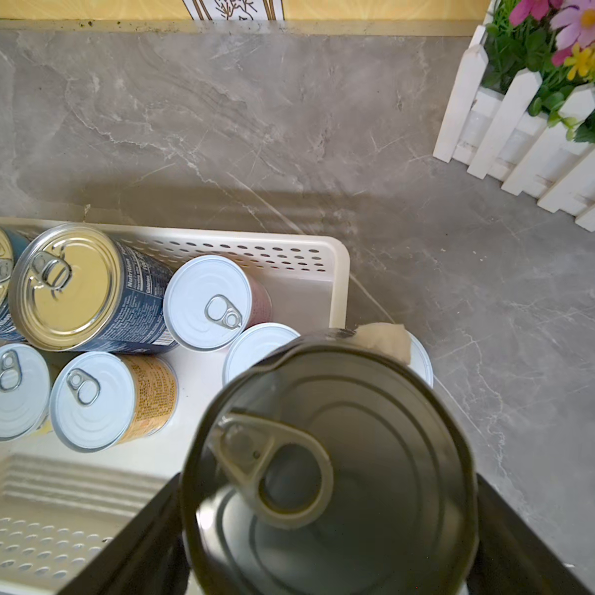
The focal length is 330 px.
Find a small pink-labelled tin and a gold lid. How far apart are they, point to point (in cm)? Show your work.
Small pink-labelled tin: pixel (217, 302), depth ≈ 27.4 cm
Gold lid: pixel (65, 292), depth ≈ 23.7 cm
Gap across the image ≈ 9.8 cm
Depth gap = 27.4 - 23.7 = 3.7 cm
Distance = √(gap across the image² + depth gap²) = √(9.8² + 3.7²) = 10.5 cm
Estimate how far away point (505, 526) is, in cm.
7.2
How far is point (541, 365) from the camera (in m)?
0.295
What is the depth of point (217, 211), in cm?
35.8
